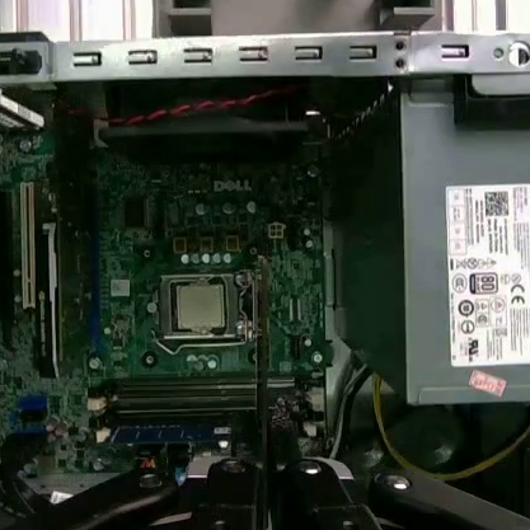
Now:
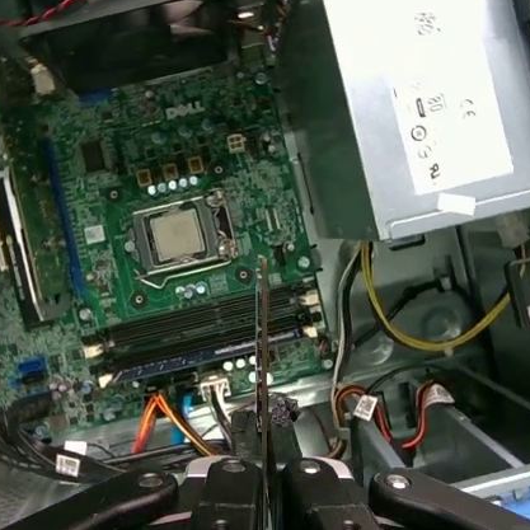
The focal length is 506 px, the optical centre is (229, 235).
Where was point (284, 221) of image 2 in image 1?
[305, 314]
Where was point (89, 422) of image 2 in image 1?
[77, 467]
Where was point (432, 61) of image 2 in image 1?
[493, 241]
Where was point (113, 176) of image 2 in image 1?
[150, 235]
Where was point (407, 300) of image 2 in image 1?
[407, 412]
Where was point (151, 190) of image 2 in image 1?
[184, 258]
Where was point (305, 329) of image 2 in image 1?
[305, 426]
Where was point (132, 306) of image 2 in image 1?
[142, 365]
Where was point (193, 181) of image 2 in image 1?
[227, 258]
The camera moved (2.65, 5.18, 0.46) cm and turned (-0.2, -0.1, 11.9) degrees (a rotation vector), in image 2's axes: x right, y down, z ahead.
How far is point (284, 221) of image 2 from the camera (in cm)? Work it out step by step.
Match in image 1: (305, 314)
Lens distortion: small
With the camera's turn undone = (305, 314) rotated by (0.2, 0.1, -11.9) degrees = (320, 295)
Shift in y = 295 − 221 = 74 px
Pixels from centre = 295 − 235 = 60 px
Depth = (focal length × move down − pixels from centre × move ahead) ÷ shift = (506 × 5.18 − 60 × 0.46) ÷ 74 = (2621.08 − 27.6) ÷ 74 = 2593.48 ÷ 74 = 35.0 cm
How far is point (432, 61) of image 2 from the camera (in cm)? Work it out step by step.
Match in image 1: (493, 241)
Lens distortion: small
With the camera's turn undone = (493, 241) rotated by (0.2, 0.1, -11.9) degrees = (490, 185)
Shift in y = 185 − 61 = 124 px
Pixels from centre = 185 − 235 = -50 px
Depth = (focal length × move down − pixels from centre × move ahead) ÷ shift = (506 × 5.18 − (-50) × 0.46) ÷ 124 = (2621.08 − (-23)) ÷ 124 = 2644.08 ÷ 124 = 21.3 cm
